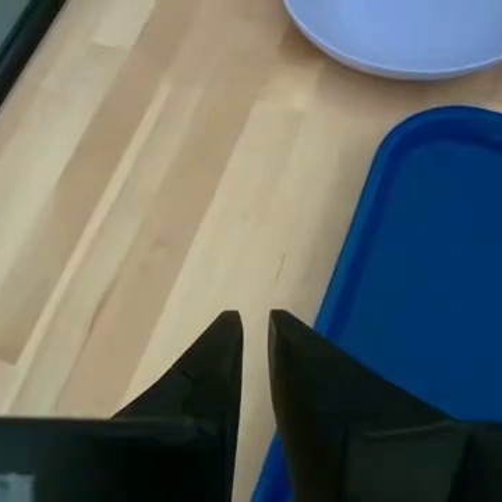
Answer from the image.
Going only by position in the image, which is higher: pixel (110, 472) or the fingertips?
The fingertips
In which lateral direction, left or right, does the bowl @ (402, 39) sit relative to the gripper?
Right
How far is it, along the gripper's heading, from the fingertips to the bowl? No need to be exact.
Roughly 38 cm
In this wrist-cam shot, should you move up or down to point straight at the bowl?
Up
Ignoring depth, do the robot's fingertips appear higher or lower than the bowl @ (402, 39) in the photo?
Lower
